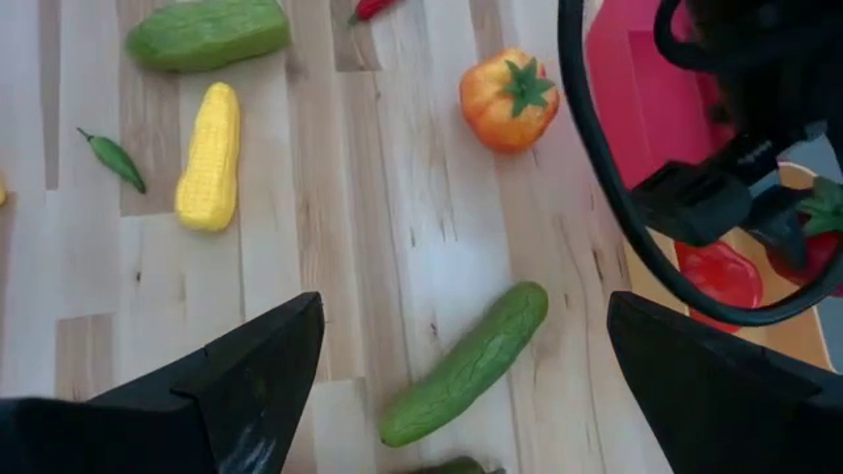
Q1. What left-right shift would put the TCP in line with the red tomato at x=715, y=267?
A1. 8.3 inches to the right.

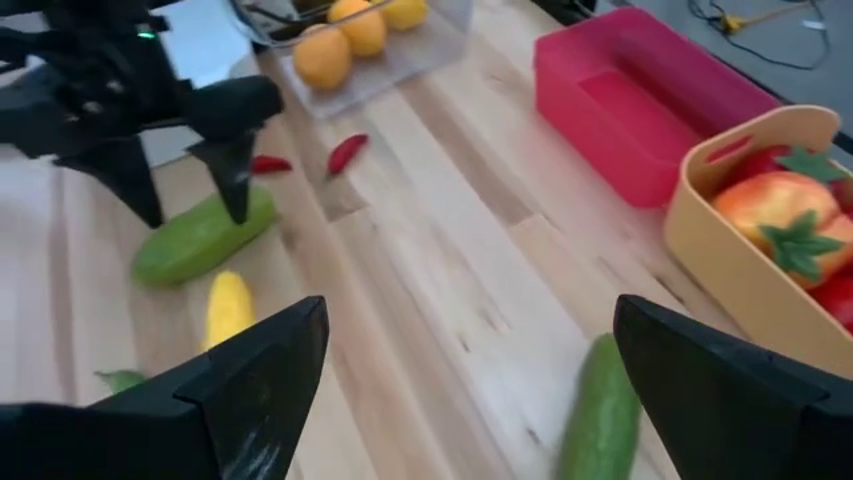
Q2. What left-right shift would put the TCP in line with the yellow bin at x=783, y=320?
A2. 8.3 inches to the right.

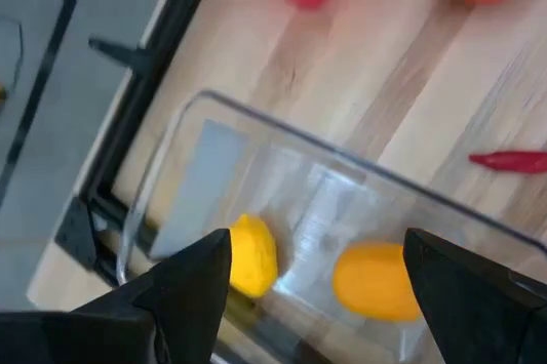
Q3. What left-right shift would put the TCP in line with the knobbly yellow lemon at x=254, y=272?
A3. 1.5 inches to the left.

